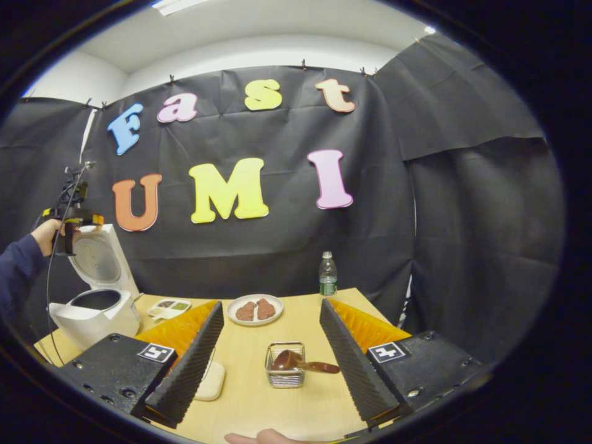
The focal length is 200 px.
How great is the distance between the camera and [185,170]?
0.80 metres

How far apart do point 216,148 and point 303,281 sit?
809mm

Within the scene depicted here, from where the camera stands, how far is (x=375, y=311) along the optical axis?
57.0cm

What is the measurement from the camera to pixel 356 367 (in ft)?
0.22

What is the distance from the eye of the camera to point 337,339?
104mm

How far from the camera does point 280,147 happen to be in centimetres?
86.6

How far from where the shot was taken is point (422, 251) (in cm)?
83.9

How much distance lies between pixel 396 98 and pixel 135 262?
5.702 feet

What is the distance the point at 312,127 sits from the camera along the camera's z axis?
2.871 ft

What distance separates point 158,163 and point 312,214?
0.81 m

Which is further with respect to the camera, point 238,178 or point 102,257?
point 238,178

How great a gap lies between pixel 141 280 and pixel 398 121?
1673 mm

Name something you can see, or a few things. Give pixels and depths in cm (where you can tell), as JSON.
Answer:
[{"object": "wire chopstick holder", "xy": [285, 376]}, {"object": "clear bottle", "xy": [328, 274]}, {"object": "white rice cooker", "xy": [89, 311]}, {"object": "cream dish", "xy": [211, 382]}, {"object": "wooden table", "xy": [256, 407]}, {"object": "small sauce tray", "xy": [169, 306], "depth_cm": 60.9}]

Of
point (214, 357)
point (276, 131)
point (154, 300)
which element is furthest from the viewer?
point (276, 131)

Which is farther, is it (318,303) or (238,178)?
(238,178)

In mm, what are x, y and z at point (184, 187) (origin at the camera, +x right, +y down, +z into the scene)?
(-508, -184, 804)

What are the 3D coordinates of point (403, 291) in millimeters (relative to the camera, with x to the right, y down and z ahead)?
(631, 441, 955)

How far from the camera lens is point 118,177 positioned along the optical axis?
2.330 ft
